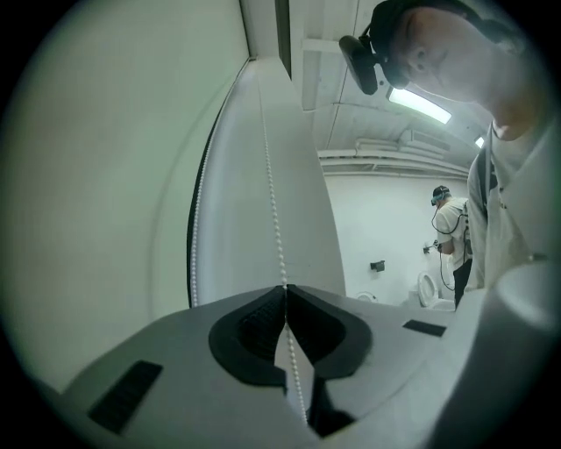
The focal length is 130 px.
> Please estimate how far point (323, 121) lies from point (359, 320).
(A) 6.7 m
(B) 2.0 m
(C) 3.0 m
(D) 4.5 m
B
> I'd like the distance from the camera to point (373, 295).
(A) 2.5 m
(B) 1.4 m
B
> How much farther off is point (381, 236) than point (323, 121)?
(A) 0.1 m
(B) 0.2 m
B
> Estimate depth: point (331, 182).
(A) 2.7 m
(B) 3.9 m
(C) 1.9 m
C
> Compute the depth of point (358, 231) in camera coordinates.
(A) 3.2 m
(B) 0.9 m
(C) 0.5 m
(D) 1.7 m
D
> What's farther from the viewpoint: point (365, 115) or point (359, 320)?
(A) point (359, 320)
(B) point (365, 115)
B
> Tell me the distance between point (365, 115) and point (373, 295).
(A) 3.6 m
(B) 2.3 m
B
